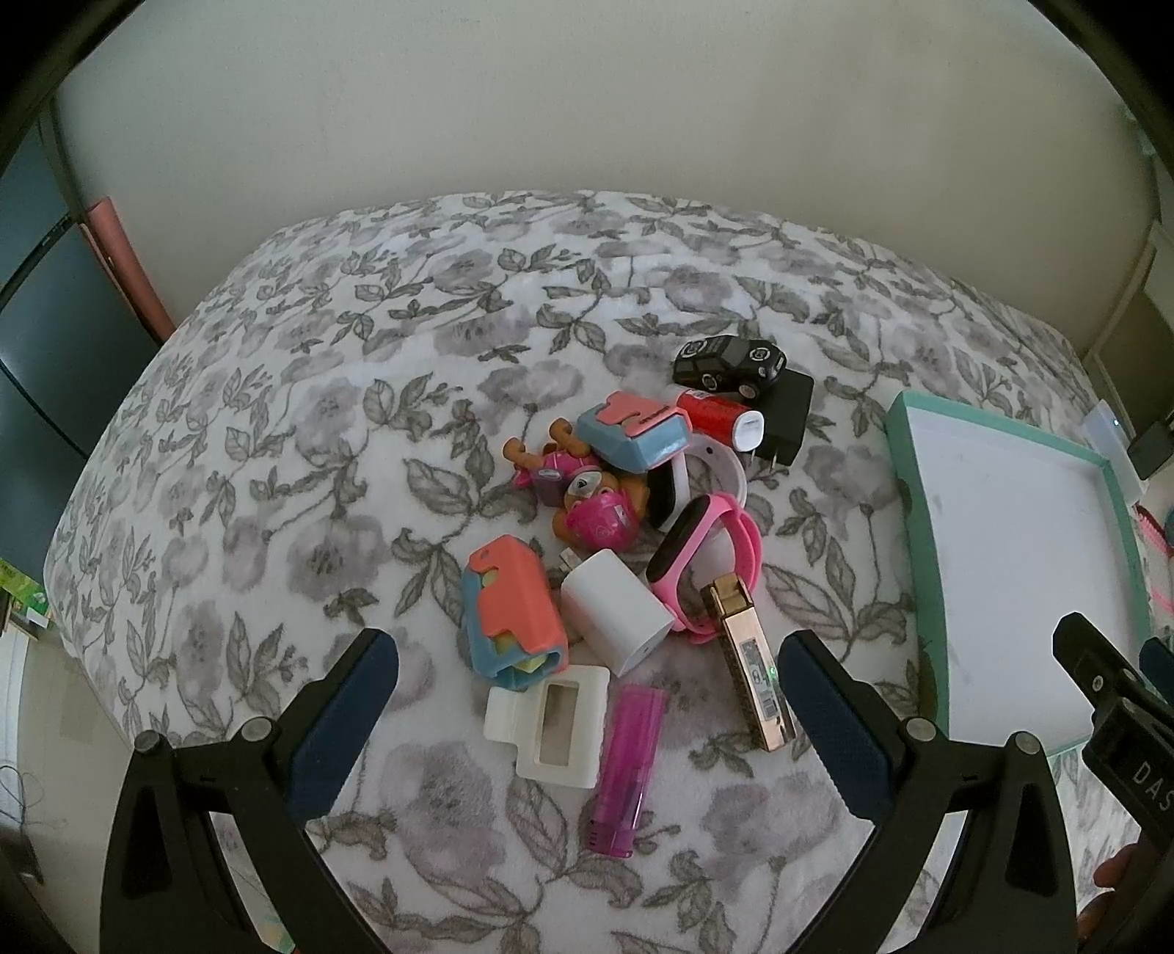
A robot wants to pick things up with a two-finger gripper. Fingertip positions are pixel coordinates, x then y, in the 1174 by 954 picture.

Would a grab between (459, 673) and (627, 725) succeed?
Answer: Yes

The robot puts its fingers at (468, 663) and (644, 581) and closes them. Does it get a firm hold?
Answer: No

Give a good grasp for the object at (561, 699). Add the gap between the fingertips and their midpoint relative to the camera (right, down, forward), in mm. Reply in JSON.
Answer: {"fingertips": [[451, 642], [624, 737]], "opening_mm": 90, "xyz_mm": [-23, 81, 186]}

